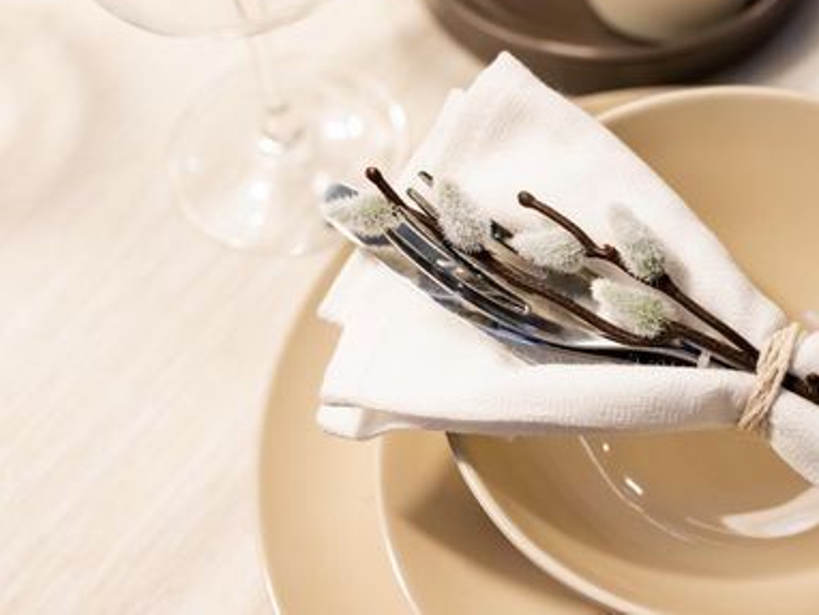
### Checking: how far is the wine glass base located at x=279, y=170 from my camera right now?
62.0 cm

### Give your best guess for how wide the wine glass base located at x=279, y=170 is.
7.6 cm

